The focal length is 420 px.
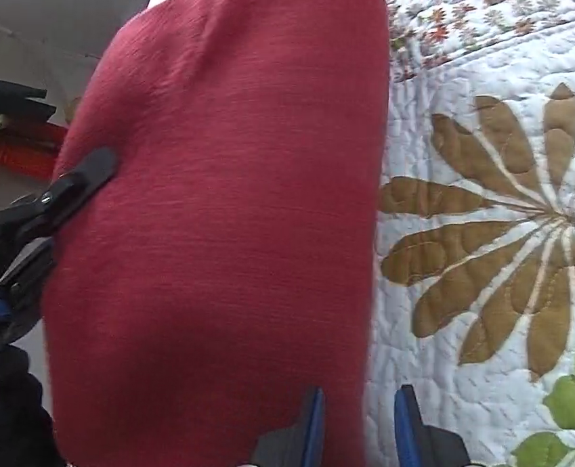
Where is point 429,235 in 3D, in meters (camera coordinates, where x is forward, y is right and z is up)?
(0.186, 0.065, 0.000)

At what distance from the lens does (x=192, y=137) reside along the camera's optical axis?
17.1 centimetres

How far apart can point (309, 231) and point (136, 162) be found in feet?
0.288

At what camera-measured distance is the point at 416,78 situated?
0.732ft

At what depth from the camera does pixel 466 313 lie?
160 millimetres

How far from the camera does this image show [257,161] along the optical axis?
0.157 metres

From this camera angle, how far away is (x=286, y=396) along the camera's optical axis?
0.441ft

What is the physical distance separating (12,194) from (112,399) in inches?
89.66

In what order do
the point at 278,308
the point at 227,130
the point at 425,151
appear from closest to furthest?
the point at 278,308
the point at 227,130
the point at 425,151

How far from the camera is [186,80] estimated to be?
0.180m

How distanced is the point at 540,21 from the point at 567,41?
0.024m

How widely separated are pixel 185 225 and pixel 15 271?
0.429 ft

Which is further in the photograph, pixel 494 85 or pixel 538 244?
pixel 494 85

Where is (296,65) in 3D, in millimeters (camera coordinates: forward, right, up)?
(168, 2, 72)

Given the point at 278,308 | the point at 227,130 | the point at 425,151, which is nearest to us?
the point at 278,308

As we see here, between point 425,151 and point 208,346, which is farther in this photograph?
point 425,151

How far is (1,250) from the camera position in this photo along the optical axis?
0.164 metres

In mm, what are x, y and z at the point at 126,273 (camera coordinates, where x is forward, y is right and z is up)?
(158, -65, -14)

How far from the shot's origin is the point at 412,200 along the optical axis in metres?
0.199

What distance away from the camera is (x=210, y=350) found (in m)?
0.143

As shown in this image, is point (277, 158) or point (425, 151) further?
point (425, 151)

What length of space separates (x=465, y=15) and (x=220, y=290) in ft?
0.687

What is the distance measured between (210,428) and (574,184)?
17.1cm
